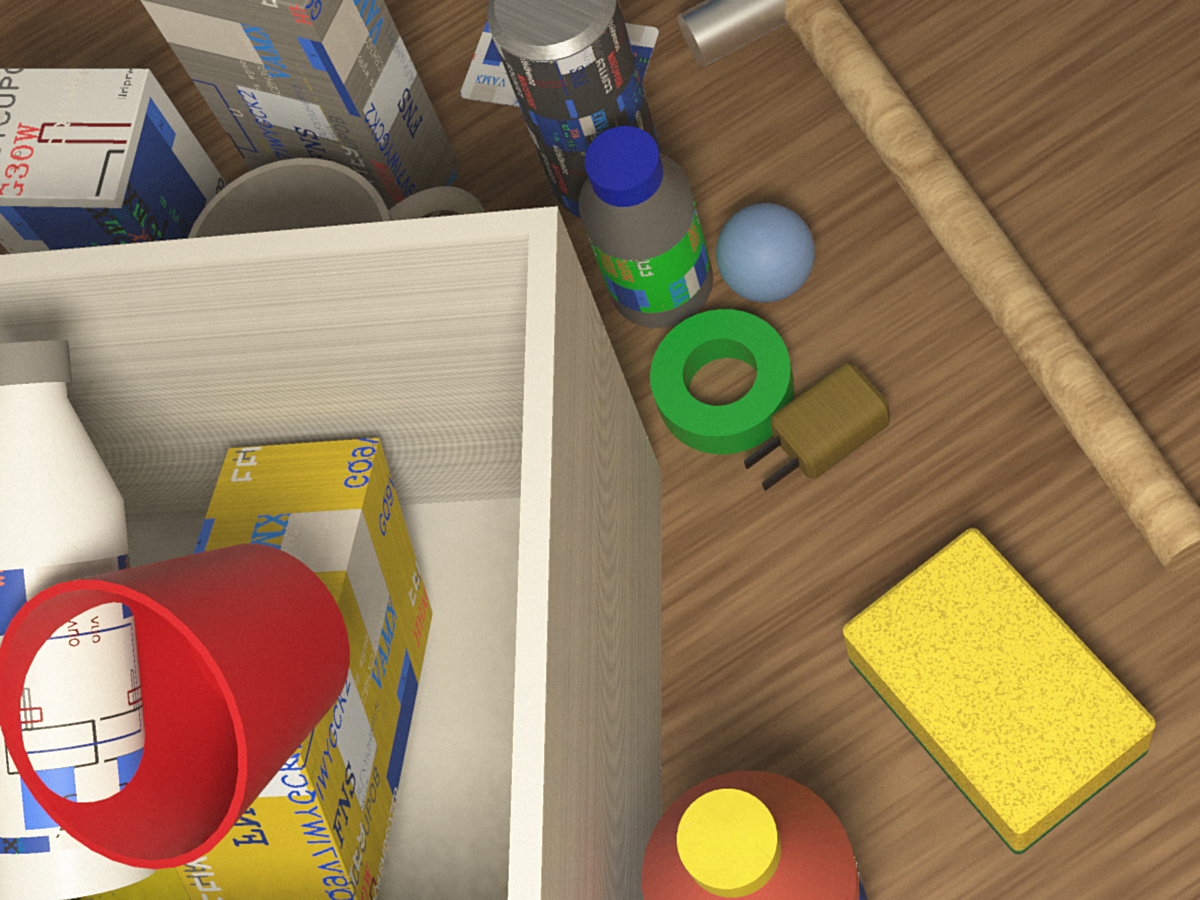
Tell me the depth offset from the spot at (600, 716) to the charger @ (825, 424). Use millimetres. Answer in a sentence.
The charger @ (825, 424) is farther from the camera than the spot at (600, 716) by 149 mm.
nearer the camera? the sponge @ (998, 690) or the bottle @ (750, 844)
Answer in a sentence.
The nearer to the camera, of the sponge @ (998, 690) and the bottle @ (750, 844), is the bottle.
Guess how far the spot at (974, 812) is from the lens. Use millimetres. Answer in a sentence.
The estimated depth of the spot at (974, 812) from the camera is 743 mm.
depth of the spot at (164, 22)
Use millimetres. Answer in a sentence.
The depth of the spot at (164, 22) is 791 mm.
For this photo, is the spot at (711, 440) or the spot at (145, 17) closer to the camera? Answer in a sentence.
Of the spot at (711, 440) and the spot at (145, 17), nearest the camera position is the spot at (711, 440).
